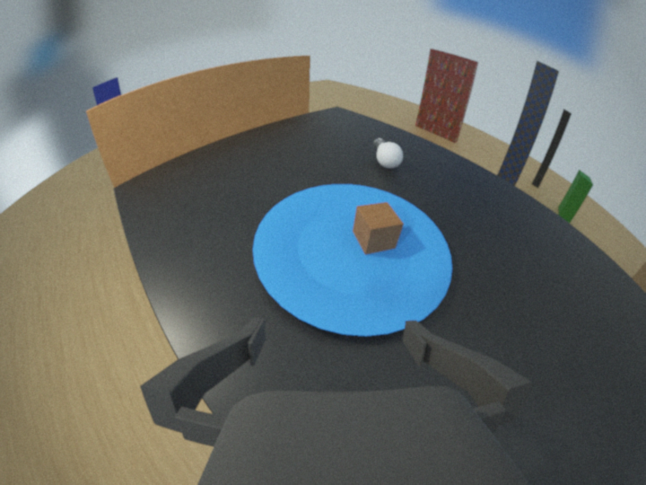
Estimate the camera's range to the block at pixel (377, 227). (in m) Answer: 0.292 m
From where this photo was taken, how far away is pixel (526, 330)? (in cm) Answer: 24.5 cm
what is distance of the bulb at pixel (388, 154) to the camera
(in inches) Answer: 18.0 in
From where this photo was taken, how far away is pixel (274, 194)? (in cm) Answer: 41.2 cm
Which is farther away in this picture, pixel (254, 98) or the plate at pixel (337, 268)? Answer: pixel (254, 98)
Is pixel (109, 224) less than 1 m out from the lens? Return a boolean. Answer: false
